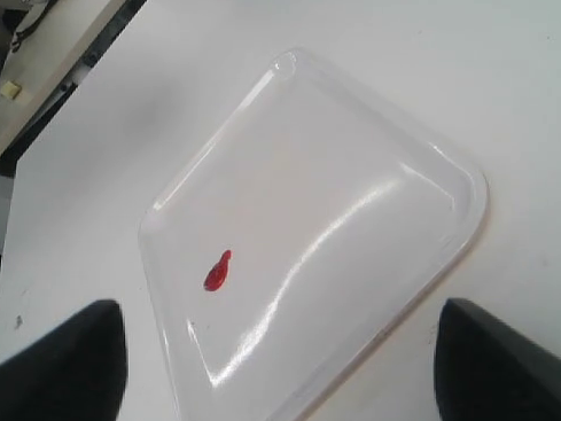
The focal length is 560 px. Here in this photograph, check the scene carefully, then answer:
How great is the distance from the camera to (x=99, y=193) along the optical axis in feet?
1.94

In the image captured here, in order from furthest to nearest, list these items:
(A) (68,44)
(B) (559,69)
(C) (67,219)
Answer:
(A) (68,44) → (C) (67,219) → (B) (559,69)

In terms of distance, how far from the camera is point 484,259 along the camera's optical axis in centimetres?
23.0

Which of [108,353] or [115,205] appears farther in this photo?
[115,205]

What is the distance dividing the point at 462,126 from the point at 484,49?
48 mm

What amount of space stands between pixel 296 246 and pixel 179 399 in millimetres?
108

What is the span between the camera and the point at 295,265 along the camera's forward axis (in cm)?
30.9

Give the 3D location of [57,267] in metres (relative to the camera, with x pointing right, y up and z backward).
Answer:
(-0.223, -0.058, -0.566)

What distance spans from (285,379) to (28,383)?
0.20m

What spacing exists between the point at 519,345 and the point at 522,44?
0.22 metres

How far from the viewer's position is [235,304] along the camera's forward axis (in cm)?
32.9

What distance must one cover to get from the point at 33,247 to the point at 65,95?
76.1cm

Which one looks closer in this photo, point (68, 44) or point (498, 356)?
point (498, 356)

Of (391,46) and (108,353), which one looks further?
(391,46)

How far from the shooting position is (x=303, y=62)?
0.42m

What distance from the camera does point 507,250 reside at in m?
0.23

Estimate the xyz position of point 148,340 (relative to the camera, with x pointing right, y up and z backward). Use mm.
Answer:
(-89, -87, -379)

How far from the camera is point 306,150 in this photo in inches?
14.13

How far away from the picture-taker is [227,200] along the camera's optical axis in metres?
0.40

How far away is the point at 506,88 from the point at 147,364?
0.27 metres

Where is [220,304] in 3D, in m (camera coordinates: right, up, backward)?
(-0.036, -0.057, -0.340)

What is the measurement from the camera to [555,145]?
0.767 feet

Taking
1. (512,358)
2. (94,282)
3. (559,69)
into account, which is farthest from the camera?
(94,282)
